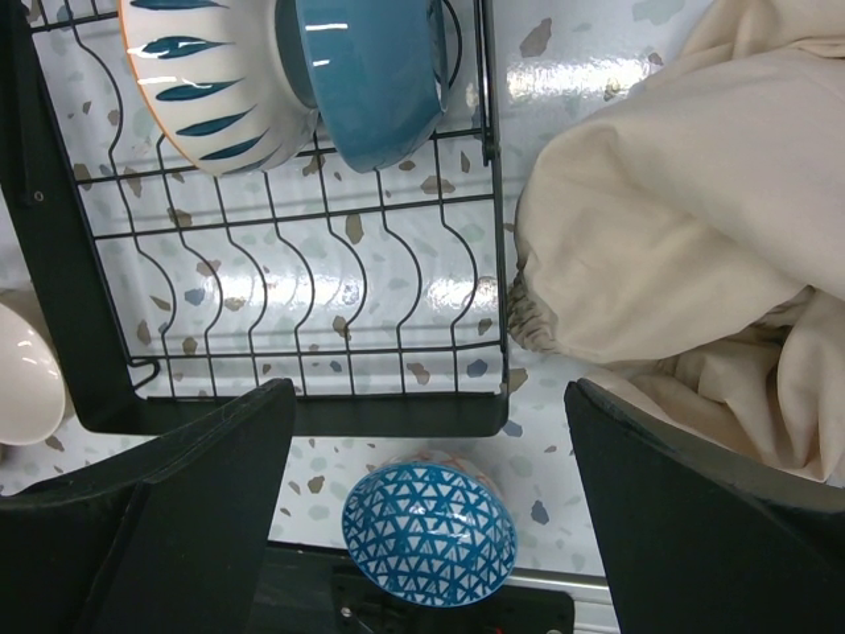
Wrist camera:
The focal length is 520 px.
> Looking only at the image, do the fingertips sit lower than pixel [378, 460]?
No.
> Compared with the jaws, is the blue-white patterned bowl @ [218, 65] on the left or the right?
Left.
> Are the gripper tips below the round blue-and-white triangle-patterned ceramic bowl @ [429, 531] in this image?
No.
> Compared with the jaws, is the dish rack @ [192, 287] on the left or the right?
Left.
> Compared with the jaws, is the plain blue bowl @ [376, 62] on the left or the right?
Left.
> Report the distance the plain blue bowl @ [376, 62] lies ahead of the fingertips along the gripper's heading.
12.8 cm.
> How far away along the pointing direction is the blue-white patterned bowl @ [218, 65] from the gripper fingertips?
13.6 cm.
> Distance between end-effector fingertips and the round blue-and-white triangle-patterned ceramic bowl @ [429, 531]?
27.9 cm.
